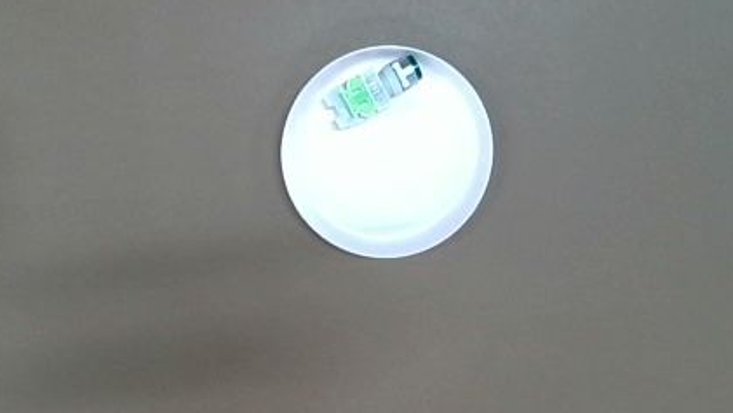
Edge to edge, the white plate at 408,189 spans 186 mm.
